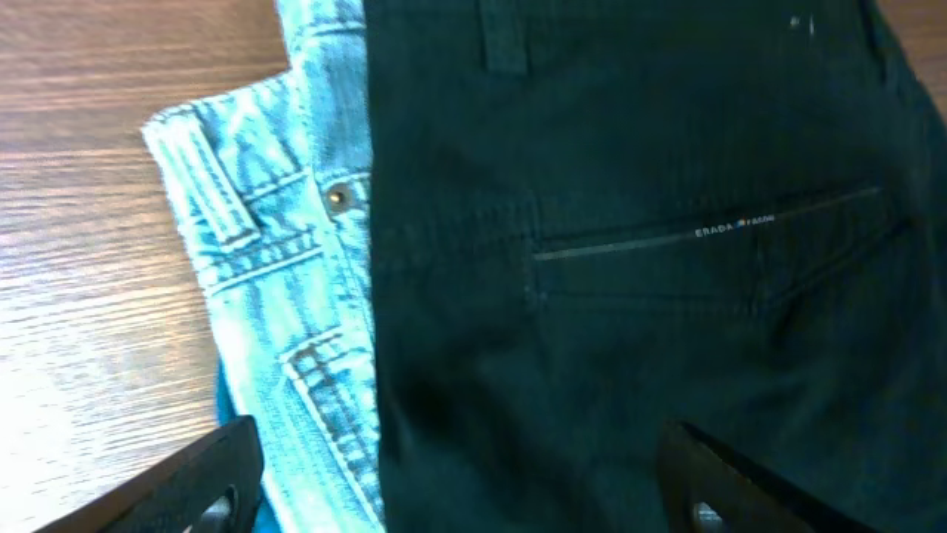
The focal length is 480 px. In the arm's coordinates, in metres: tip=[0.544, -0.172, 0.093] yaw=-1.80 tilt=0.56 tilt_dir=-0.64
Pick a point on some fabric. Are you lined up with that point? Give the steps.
Fabric: pixel (659, 169)
Spot straight below the gripper: (441, 410)
Gap right in the image ≈ 0.065 m
Gap up in the image ≈ 0.068 m
Image right, in the arm's axes = (cos(yaw), sin(yaw)) = (cos(-1.80), sin(-1.80)) = (-0.227, -0.974)
Image up, in the arm's axes = (-sin(yaw), cos(yaw)) = (0.974, -0.227)
Move = gap right * image right + gap up * image up = 0.065 * (-0.227, -0.974) + 0.068 * (0.974, -0.227) = (0.051, -0.079) m
Goal = tip + move = (0.544, -0.172) + (0.051, -0.079) = (0.595, -0.251) m
Length of the move = sqrt(0.051^2 + (-0.079)^2) = 0.094 m
Lined up (within 0.02 m)? 0.094 >= 0.02, so no
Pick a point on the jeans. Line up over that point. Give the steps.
Jeans: pixel (261, 148)
Spot straight below the gripper: (441, 410)
Gap right in the image ≈ -0.054 m
Gap up in the image ≈ 0.081 m
Image right, in the arm's axes = (cos(yaw), sin(yaw)) = (cos(-1.80), sin(-1.80)) = (-0.227, -0.974)
Image up, in the arm's axes = (-sin(yaw), cos(yaw)) = (0.974, -0.227)
Move = gap right * image right + gap up * image up = -0.054 * (-0.227, -0.974) + 0.081 * (0.974, -0.227) = (0.091, 0.034) m
Goal = tip + move = (0.544, -0.172) + (0.091, 0.034) = (0.635, -0.138) m
Length of the move = sqrt(0.091^2 + 0.034^2) = 0.097 m
Lined up to begin with (within 0.02 m)? 0.097 >= 0.02, so no
